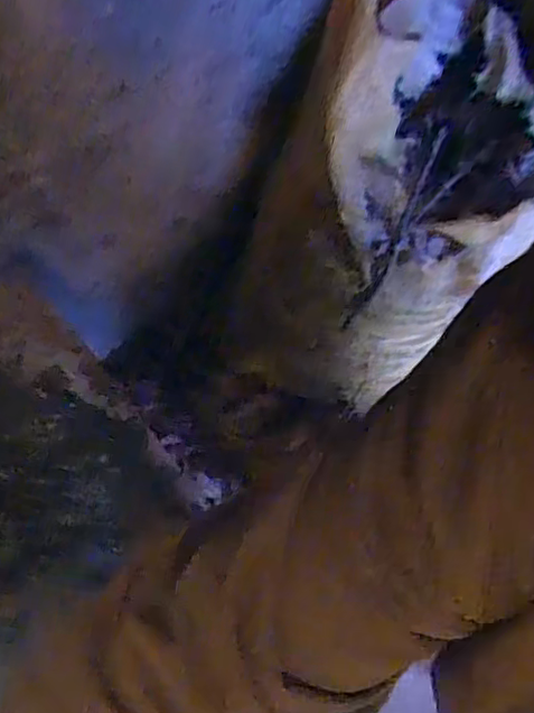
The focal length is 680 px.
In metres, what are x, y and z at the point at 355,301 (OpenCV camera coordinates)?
(0.135, -0.079, 1.119)

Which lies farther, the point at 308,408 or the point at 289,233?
the point at 308,408

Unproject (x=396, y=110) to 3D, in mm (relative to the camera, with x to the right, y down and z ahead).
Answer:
(174, -328, 1039)

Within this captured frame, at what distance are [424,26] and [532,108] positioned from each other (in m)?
0.18

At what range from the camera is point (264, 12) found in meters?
1.01

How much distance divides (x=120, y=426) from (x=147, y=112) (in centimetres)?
49.2

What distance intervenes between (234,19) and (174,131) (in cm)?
17.9

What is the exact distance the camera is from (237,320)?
1216 millimetres

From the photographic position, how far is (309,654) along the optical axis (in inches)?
9.69

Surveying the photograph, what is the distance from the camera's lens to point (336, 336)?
1.21m

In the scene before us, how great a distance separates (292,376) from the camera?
1.31m

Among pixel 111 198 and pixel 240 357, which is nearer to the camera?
pixel 111 198

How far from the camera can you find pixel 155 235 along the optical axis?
1.15 m

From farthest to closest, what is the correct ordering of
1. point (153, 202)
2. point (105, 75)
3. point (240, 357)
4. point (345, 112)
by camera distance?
1. point (240, 357)
2. point (153, 202)
3. point (345, 112)
4. point (105, 75)

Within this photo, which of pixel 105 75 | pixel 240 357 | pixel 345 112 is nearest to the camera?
pixel 105 75

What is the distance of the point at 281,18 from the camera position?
1041 millimetres

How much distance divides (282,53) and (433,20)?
22.3cm

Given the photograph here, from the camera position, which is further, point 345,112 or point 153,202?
point 153,202

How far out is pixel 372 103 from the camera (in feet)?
3.33

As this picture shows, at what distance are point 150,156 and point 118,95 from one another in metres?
0.15

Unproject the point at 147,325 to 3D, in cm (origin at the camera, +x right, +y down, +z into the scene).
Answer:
(-22.2, -5.2, 127.0)

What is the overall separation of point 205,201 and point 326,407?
0.45 metres

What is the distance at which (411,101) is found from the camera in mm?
1041
